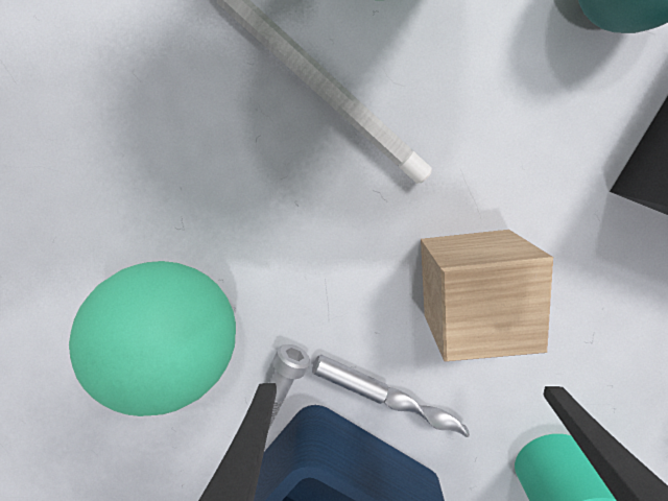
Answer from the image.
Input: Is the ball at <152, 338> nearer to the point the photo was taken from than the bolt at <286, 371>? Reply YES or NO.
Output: YES
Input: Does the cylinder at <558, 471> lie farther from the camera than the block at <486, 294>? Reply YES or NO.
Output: YES
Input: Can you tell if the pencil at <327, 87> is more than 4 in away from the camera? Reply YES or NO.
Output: YES
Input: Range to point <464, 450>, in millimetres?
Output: Close to 229 mm.
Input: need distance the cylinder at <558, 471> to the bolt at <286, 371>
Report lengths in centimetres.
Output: Close to 16 cm.
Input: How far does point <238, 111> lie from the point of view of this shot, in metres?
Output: Point <238, 111> sits about 0.17 m away.
